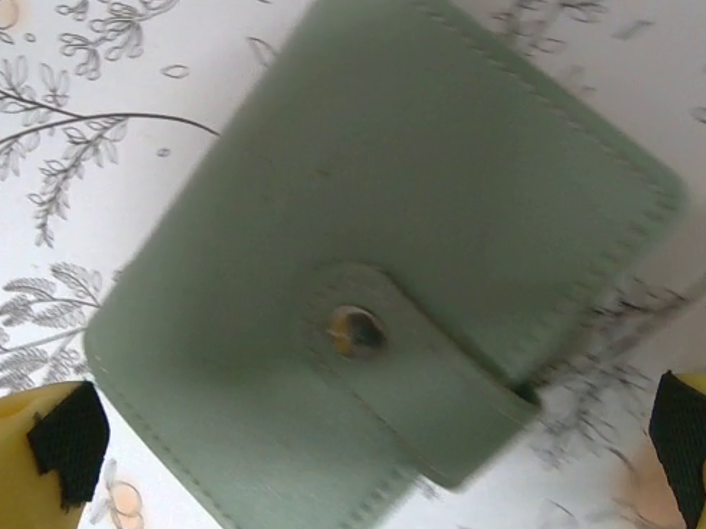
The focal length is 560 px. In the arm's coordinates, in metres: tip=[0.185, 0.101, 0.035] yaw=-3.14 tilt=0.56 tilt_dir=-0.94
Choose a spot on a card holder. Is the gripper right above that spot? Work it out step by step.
Card holder: at (384, 306)
Spot straight below the gripper: (389, 395)
Gap right in the picture ≈ 0.000 m
Gap up in the picture ≈ 0.015 m
Picture right, in the arm's axes = (cos(yaw), sin(yaw)) = (cos(-3.14), sin(-3.14)) = (-1.000, -0.002)
Picture up, in the arm's axes = (-sin(yaw), cos(yaw)) = (0.002, -1.000)
Move = gap right * picture right + gap up * picture up = 0.000 * (-1.000, -0.002) + 0.015 * (0.002, -1.000) = (0.000, -0.015) m
Goal = tip + move = (0.185, 0.101) + (0.000, -0.015) = (0.185, 0.086) m
Distance to move = sqrt(0.000^2 + (-0.015)^2) = 0.015 m
Lined up (within 0.02 m)? 0.015 < 0.02, so yes
